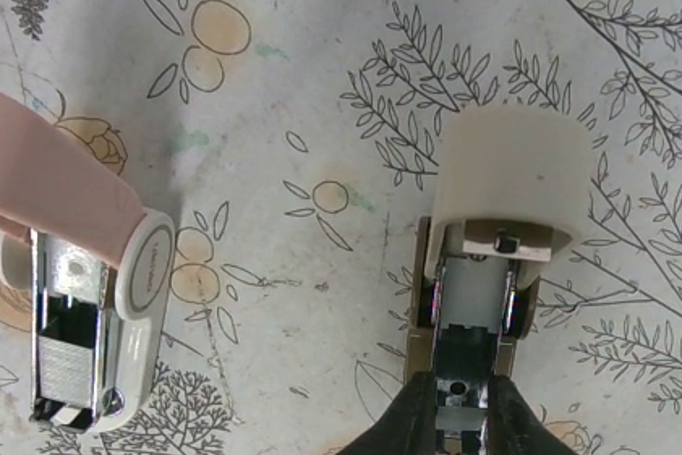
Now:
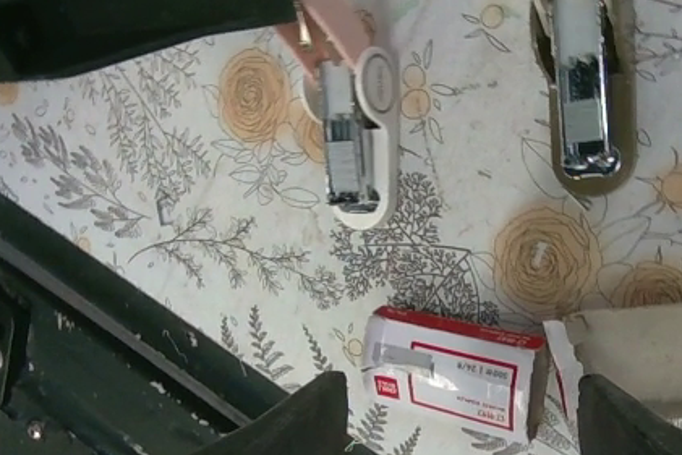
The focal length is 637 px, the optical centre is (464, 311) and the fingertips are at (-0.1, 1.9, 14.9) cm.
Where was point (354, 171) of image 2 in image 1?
[91, 381]
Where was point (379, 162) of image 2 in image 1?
[132, 359]
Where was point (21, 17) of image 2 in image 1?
out of view
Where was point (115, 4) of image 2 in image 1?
out of view
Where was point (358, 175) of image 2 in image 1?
[96, 383]
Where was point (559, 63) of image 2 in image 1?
[439, 328]
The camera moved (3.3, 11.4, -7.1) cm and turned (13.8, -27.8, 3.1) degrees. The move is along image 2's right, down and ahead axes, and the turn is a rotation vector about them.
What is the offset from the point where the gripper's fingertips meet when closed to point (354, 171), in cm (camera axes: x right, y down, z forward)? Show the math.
Same point in image 1: (91, 381)
Lens distortion: small
With the camera's turn undone = (91, 381) rotated by (-13.8, 27.8, -3.1) degrees = (435, 535)
Disparity in y = 535 − 171 = 364 px
Pixels from centre = 535 − 311 = 224 px
Depth = (focal length × move down − pixels from centre × move ahead) ÷ disparity = (637 × 11.4 − 224 × (-7.1)) ÷ 364 = (7261.8 − (-1590.4)) ÷ 364 = 8852.2 ÷ 364 = 24.3 cm
Right of the camera = (x − centre x) × depth ÷ focal length = (354 − 464) × 24.3 ÷ 637 = -4.2 cm
Down from the camera = (y − centre y) × depth ÷ focal length = (171 − 311) × 24.3 ÷ 637 = -5.3 cm
From the fingertips = (right, down, depth) − fingertips = (-4.2, -5.3, 24.3) − (-0.1, 1.9, 14.9) = (-4.1, -7.2, 9.4) cm
Would the fingertips close on that exact spot? no
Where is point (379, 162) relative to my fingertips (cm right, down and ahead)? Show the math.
Same point in image 1: (132, 359)
Lens distortion: small
With the camera's turn undone = (132, 359) rotated by (-13.8, 27.8, -3.1) degrees = (468, 516)
Disparity in y = 516 − 162 = 354 px
Pixels from centre = 516 − 311 = 205 px
Depth = (focal length × move down − pixels from centre × move ahead) ÷ disparity = (637 × 11.4 − 205 × (-7.1)) ÷ 354 = (7261.8 − (-1455.5)) ÷ 354 = 8717.3 ÷ 354 = 24.6 cm
Right of the camera = (x − centre x) × depth ÷ focal length = (379 − 464) × 24.6 ÷ 637 = -3.3 cm
Down from the camera = (y − centre y) × depth ÷ focal length = (162 − 311) × 24.6 ÷ 637 = -5.8 cm
From the fingertips = (right, down, depth) − fingertips = (-3.3, -5.8, 24.6) − (-0.1, 1.9, 14.9) = (-3.2, -7.7, 9.7) cm
Would the fingertips close on that exact spot? no
